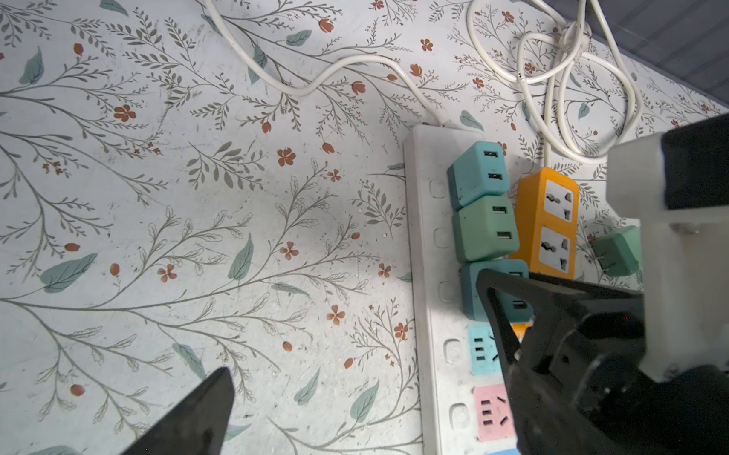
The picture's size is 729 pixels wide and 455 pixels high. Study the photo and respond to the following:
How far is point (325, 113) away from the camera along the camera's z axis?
0.908ft

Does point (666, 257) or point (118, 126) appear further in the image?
point (118, 126)

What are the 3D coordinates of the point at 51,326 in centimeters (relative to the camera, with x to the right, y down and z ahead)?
(-20.4, 6.0, 19.2)

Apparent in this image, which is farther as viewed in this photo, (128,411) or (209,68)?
(209,68)

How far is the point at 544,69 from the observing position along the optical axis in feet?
1.221

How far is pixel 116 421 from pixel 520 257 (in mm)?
334

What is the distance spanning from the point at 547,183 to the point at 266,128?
279 mm

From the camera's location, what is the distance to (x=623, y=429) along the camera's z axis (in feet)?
0.370

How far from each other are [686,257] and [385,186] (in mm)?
202

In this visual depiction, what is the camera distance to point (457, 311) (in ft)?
0.760

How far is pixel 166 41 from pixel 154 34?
11mm

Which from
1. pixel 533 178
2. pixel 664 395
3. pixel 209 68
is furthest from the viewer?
pixel 533 178

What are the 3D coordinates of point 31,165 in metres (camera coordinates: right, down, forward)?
(-0.239, -0.042, 0.209)

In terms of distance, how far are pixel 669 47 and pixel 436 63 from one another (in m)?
0.439

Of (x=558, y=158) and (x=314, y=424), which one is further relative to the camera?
(x=558, y=158)

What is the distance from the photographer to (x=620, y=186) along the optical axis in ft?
0.410

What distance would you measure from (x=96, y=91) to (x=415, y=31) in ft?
1.030

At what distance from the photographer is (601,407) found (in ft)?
0.375

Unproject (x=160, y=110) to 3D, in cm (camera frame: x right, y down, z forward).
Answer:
(-16.9, -9.1, 23.9)

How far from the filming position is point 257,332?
221 mm

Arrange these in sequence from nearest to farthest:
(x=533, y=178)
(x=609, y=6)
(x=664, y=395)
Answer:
1. (x=664, y=395)
2. (x=533, y=178)
3. (x=609, y=6)

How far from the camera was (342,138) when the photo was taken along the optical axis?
275 millimetres

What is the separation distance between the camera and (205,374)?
20.7 cm
